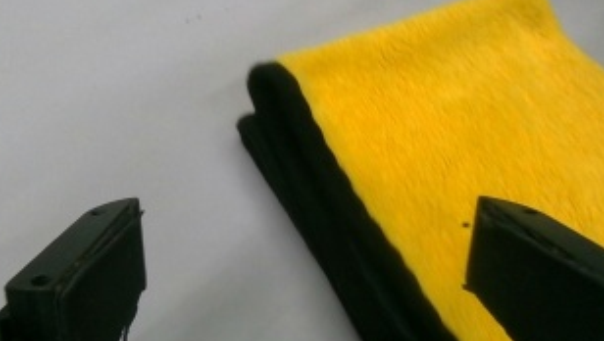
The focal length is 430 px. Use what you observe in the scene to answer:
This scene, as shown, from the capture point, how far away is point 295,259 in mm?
150

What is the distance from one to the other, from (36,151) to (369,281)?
0.442 ft

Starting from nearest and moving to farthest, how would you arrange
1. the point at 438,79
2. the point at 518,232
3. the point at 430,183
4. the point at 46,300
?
1. the point at 46,300
2. the point at 518,232
3. the point at 430,183
4. the point at 438,79

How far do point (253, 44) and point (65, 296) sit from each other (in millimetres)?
159

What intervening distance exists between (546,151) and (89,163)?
186mm

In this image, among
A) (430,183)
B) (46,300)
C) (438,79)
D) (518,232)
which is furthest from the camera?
(438,79)

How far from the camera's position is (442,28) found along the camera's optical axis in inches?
7.81

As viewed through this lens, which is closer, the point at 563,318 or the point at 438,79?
the point at 563,318

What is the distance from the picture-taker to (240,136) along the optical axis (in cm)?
17.2

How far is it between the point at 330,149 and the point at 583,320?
0.113 metres

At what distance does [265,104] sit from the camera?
0.177 metres

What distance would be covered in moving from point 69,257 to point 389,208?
120 millimetres

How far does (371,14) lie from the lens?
8.62 inches

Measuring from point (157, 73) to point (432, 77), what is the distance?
120mm

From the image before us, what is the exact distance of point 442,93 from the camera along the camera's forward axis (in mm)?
193

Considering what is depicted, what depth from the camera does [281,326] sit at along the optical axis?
137mm

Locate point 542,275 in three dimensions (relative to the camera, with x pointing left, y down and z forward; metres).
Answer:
(-0.041, 0.018, 0.075)

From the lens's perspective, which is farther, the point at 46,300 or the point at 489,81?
the point at 489,81

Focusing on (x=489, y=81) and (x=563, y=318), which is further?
(x=489, y=81)

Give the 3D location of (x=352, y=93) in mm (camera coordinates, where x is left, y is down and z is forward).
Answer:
(-21, -33, 186)

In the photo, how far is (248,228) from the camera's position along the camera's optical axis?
0.502ft

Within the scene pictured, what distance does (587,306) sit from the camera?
0.067 m

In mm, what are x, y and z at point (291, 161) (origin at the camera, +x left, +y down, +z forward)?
(5, -3, 167)
